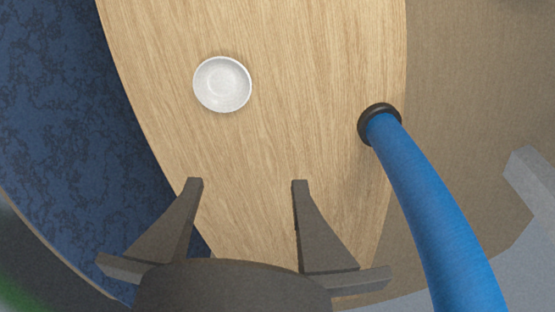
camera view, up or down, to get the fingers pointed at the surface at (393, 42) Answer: up
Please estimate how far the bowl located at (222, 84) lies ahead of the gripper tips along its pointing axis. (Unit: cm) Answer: 28.8
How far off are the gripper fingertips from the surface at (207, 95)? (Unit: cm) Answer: 30.6
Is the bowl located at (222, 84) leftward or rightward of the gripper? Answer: left
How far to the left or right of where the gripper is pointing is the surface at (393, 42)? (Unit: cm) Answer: 22.3 right
